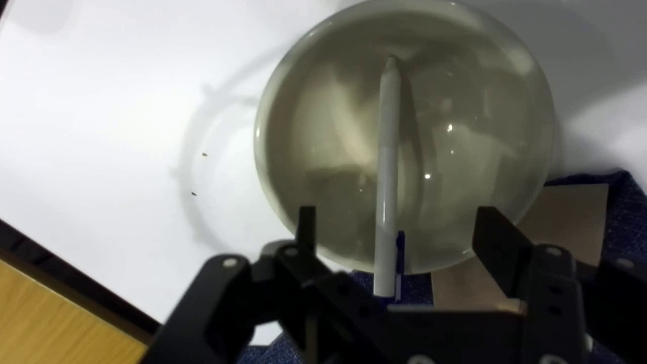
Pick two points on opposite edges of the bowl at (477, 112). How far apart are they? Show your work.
True size: about 12.4 cm
Opposite edges: (255, 136), (552, 136)
Size in the image = 552 - 255 = 297 px
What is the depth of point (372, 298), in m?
0.09
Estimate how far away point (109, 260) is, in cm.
28.1
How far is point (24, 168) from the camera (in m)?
0.25
